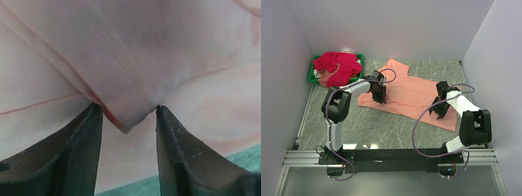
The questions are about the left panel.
If I'm looking through this camera, how far away is the shirt at pixel (127, 100), in mm? Just the number. -> 155
Please tell me the depth of the spot at (59, 105) as seen from the camera. Give it in mm. Just the number. -> 148
which is deeper the spot at (22, 17) or the spot at (214, 37) -> spot at (214, 37)
Tell me how far into the scene the spot at (29, 104) sits, measured from the camera. Give it in mm. Just the number. -> 144
What's the length of the vector from the spot at (22, 17) to the shirt at pixel (127, 100), in mm? Just the number. -> 63
Estimate how far from the lens the spot at (81, 126) is. Give it in mm. Just the number. -> 114
Is the spot at (0, 139) nearer than 270 mm to the camera or not? -> Yep
